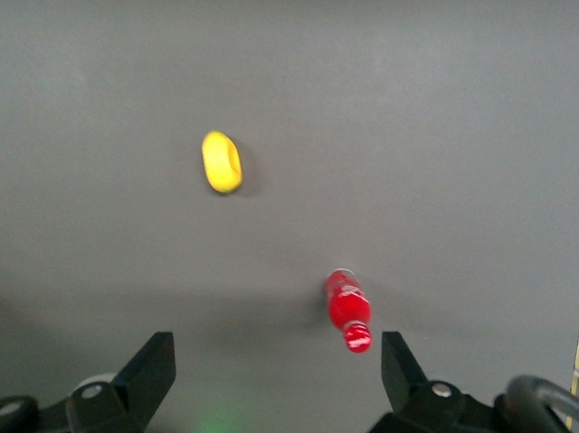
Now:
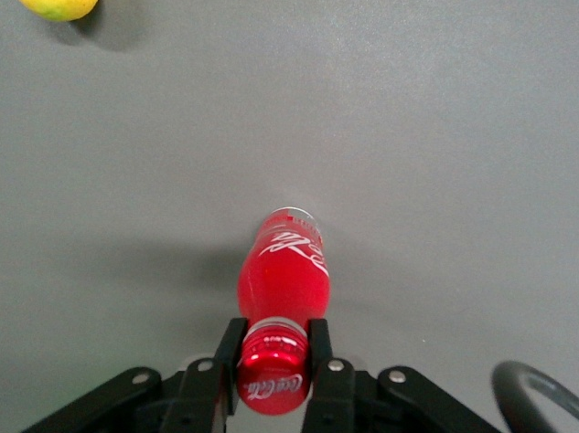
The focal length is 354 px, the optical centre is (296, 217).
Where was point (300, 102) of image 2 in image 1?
[342, 214]
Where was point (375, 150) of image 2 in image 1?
[384, 234]
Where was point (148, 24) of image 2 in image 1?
[263, 184]
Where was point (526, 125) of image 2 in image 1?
[464, 213]
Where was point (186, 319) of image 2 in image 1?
[288, 335]
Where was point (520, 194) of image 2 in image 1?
[468, 249]
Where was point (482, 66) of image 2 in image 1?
[436, 186]
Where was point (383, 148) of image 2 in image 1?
[389, 233]
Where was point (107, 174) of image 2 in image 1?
[243, 259]
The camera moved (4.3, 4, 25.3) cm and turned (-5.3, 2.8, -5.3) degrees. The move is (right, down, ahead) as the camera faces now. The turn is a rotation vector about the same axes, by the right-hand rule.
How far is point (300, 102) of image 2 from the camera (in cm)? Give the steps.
Match in image 1: (342, 214)
Lens distortion: small
Corrected for the turn = (342, 214) rotated by (5.3, -2.8, 5.3) degrees = (326, 185)
Shift in y = 185 - 102 = 83 px
Pixels from centre = 185 - 217 = -32 px
Depth = (focal length · move down - pixels from centre · move ahead) / shift = (354 · 4 - (-32) · 25.3) / 83 = (1416 - (-809.6)) / 83 = 2225.6 / 83 = 26.8 cm
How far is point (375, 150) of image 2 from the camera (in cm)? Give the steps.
Match in image 1: (384, 234)
Lens distortion: small
Corrected for the turn = (384, 234) rotated by (5.3, -2.8, 5.3) degrees = (365, 208)
Shift in y = 208 - 150 = 58 px
Pixels from centre = 208 - 217 = -9 px
Depth = (focal length · move down - pixels from centre · move ahead) / shift = (354 · 4 - (-9) · 25.3) / 58 = (1416 - (-227.7)) / 58 = 1643.7 / 58 = 28.3 cm
